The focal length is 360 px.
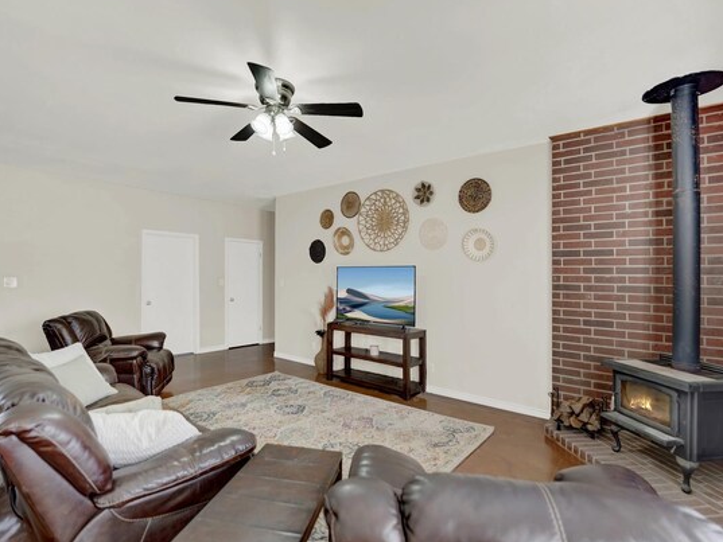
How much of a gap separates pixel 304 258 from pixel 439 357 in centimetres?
249

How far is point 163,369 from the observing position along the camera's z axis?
3589 millimetres

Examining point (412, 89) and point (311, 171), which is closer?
point (412, 89)

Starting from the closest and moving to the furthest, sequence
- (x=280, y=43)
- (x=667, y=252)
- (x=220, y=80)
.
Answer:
(x=280, y=43)
(x=220, y=80)
(x=667, y=252)

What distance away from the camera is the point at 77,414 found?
4.41 feet

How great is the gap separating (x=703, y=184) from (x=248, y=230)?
19.7 feet

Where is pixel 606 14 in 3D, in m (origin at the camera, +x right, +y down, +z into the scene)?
(1.18, -1.23, 1.74)

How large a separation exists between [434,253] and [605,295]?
1658 mm

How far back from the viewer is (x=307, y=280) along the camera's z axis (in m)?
5.38

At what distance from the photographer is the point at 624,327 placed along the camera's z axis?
2.92m

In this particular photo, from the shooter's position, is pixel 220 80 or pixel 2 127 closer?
pixel 220 80

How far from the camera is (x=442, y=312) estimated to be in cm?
399

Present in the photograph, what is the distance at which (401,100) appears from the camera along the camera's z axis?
2.61 metres

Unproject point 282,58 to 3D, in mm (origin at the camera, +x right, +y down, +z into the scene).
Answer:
(-459, -1231, 2103)

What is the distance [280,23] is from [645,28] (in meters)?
1.84

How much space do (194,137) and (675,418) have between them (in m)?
4.17

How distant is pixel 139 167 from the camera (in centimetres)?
422

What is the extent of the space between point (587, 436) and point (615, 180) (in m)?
2.04

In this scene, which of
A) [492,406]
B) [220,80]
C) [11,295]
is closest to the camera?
[220,80]

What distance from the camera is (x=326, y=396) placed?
3.87m

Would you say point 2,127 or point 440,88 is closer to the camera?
point 440,88

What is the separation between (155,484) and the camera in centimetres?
131

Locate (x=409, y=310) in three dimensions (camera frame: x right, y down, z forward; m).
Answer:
(0.54, 0.43, 4.05)
